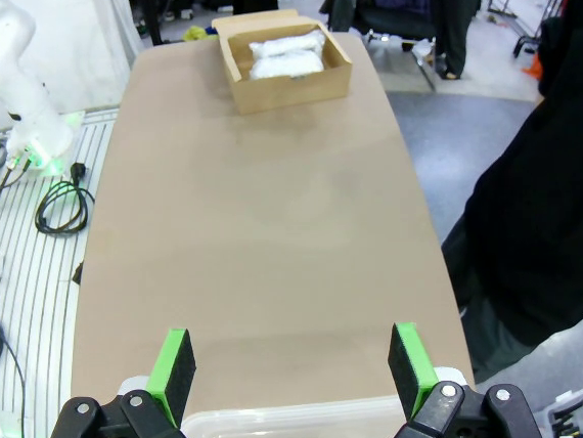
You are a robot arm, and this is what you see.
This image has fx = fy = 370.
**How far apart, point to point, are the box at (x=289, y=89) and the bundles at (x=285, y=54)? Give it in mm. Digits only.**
101

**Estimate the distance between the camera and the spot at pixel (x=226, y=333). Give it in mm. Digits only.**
507

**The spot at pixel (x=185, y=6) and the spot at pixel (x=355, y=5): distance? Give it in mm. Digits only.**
1359

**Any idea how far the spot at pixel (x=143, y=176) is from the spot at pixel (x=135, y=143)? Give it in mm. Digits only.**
95

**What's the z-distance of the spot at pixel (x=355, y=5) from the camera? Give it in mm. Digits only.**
2001

